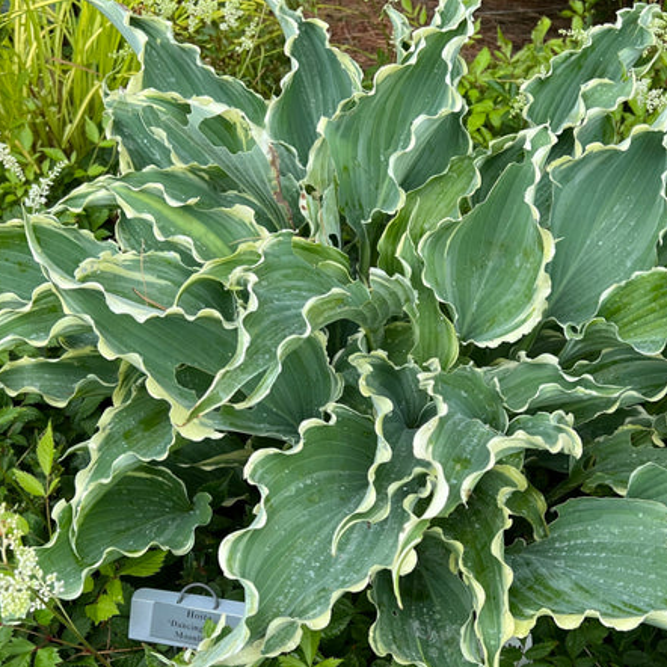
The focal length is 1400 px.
**Between the hosta leaf @ column 630, row 577 and the white plastic plant tag @ column 178, row 614, how far is it?**
around 36.5 cm

**From the viewpoint of this shot, is the white plastic plant tag under 200 cm away? Return a boolean.**
true

**Between the point at column 370, row 163 and the point at column 2, row 76, which is nearer the lens?**
the point at column 370, row 163

**How far does the green stem @ column 104, row 664 lie from the point of view of this shot?**
around 115.5 cm

